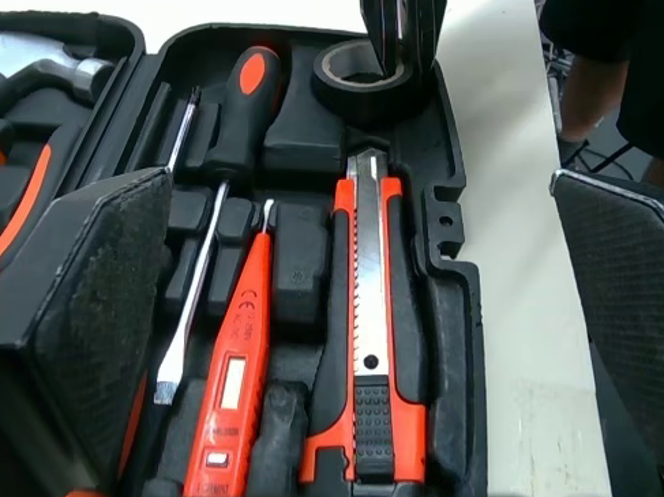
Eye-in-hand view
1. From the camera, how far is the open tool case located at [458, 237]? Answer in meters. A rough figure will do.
Approximately 0.20 m.
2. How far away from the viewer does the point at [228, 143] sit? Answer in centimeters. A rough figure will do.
Approximately 22 cm.
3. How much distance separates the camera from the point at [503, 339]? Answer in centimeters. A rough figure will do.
Approximately 21 cm.
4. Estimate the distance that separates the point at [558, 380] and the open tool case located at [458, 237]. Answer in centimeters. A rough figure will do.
Approximately 7 cm.
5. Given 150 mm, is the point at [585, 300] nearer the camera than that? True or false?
True.
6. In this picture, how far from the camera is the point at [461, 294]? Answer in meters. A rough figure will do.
Approximately 0.19 m.
